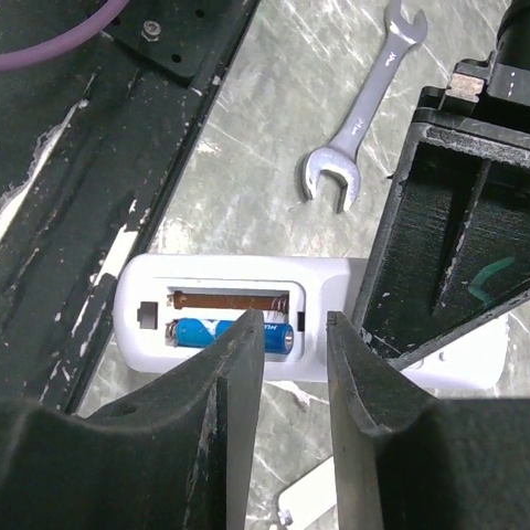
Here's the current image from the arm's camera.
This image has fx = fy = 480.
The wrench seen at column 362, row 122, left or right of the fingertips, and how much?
45 mm to the right or so.
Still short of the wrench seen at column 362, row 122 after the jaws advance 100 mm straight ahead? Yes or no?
Yes
